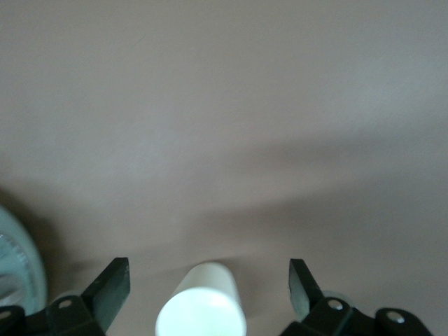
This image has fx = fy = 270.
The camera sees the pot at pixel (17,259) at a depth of 26.6 cm.
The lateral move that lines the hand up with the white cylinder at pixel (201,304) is 1.1 cm left.
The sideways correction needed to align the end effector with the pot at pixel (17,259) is 19.5 cm left.
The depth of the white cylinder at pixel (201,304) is 23.2 cm.
